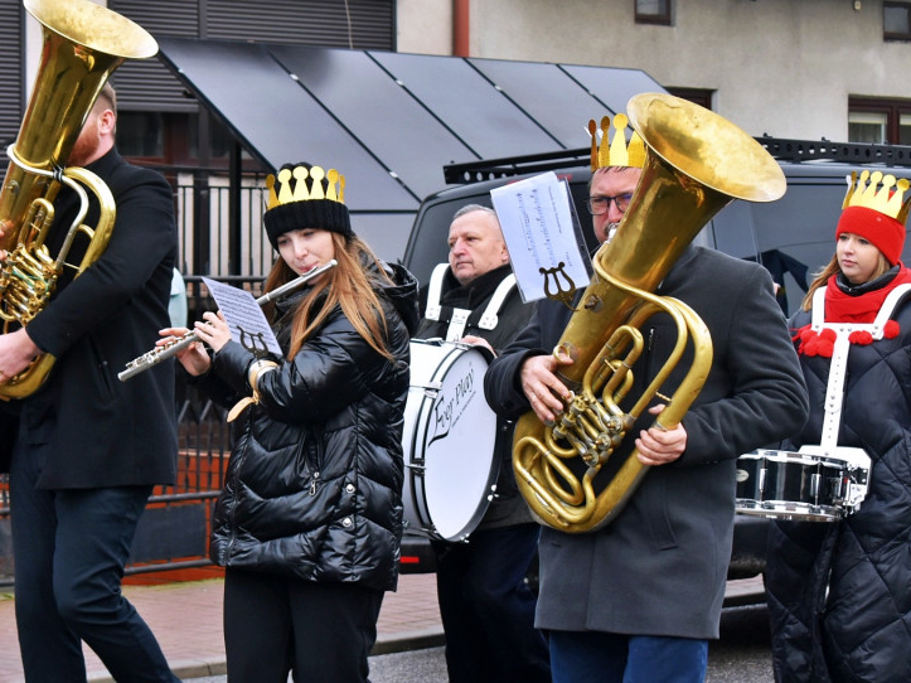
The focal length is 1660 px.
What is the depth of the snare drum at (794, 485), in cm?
506.6
